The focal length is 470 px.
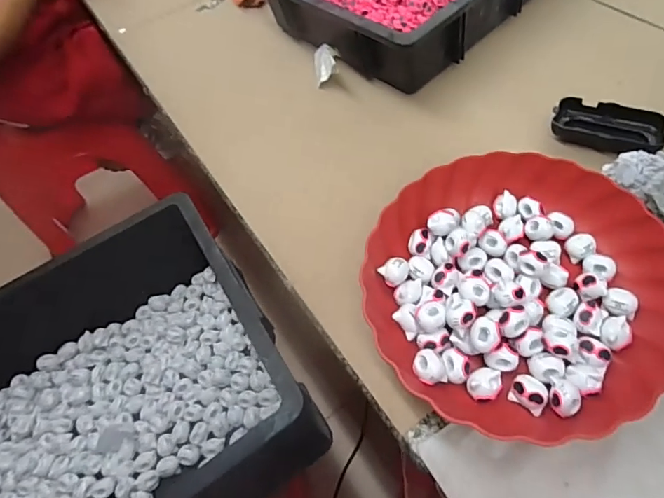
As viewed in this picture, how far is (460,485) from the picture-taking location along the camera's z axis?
1.094ft

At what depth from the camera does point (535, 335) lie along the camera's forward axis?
347mm

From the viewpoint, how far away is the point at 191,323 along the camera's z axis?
71.6 centimetres

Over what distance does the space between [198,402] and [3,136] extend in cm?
84.0

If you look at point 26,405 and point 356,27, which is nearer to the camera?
point 356,27

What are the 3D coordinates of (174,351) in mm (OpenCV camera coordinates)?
(-209, 136, 701)

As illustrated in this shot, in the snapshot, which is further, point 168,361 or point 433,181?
point 168,361

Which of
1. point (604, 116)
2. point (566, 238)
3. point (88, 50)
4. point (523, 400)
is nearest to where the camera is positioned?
point (523, 400)

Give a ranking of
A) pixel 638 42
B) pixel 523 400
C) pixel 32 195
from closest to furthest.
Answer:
pixel 523 400
pixel 638 42
pixel 32 195

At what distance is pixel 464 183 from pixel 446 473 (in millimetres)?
244

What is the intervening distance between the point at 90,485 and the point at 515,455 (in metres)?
0.528

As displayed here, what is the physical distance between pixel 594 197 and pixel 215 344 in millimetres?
528

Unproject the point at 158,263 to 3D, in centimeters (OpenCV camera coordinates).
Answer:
(-31.2, 1.8, 93.4)

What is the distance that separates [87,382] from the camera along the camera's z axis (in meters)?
0.706

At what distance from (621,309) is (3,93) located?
1.124 m

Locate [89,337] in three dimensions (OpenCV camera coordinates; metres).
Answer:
(-0.329, 0.116, 0.726)

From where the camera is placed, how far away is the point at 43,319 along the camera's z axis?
79.8 centimetres

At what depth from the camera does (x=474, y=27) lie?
0.547 m

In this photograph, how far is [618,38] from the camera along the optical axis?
0.535m

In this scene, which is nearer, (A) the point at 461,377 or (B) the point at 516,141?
(A) the point at 461,377

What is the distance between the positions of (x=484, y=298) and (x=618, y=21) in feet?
1.538

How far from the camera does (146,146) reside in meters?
1.135

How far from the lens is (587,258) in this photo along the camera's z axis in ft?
1.245
